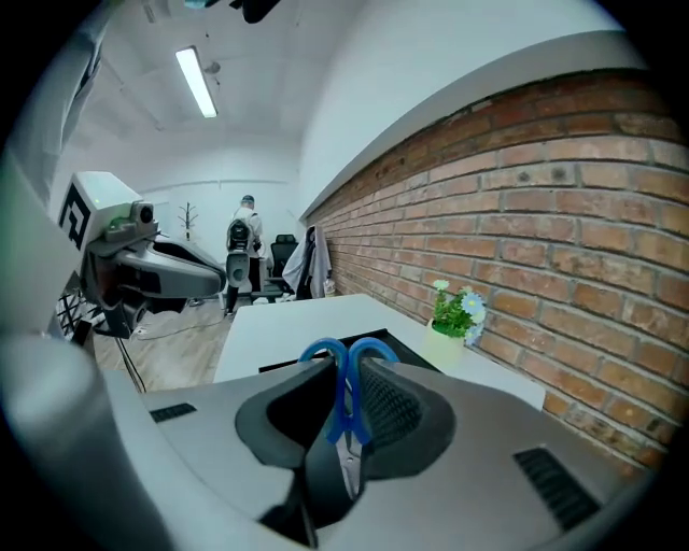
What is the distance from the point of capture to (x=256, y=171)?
7.771ft

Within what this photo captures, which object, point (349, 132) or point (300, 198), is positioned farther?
point (300, 198)

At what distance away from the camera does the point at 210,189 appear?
2092mm

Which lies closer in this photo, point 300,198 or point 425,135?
point 425,135

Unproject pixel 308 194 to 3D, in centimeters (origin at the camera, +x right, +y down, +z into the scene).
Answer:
(-47.1, -96.2, 179.8)

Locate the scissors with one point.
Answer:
(346, 370)

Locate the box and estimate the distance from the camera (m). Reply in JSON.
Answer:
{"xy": [401, 348], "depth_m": 0.289}

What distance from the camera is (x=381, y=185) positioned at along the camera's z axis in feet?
2.462

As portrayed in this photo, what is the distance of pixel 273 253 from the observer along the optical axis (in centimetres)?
265.7

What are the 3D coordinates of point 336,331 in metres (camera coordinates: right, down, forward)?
(-0.035, 0.182, 0.487)

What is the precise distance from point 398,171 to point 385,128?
0.205m

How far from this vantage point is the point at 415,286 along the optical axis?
0.590 meters

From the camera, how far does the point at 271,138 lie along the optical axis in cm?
231.6

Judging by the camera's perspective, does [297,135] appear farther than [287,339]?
Yes

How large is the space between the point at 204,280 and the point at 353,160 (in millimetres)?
860

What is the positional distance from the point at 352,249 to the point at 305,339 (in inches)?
30.23

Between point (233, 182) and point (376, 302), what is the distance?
3129 millimetres

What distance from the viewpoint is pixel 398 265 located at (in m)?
0.673

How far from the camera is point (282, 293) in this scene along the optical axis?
1.306 metres
